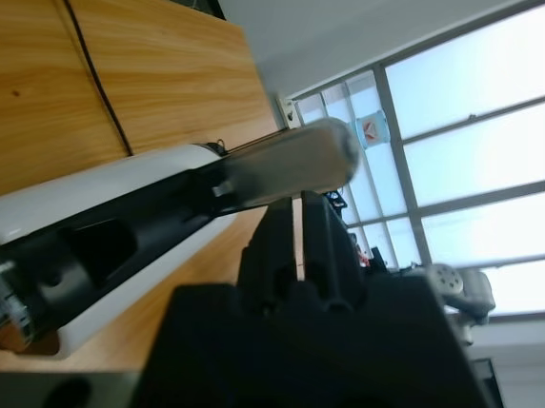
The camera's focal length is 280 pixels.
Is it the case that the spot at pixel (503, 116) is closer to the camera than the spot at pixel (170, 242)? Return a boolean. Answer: false
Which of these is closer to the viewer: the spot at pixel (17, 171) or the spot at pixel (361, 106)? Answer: the spot at pixel (17, 171)
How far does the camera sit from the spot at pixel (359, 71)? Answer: ~2.30 m
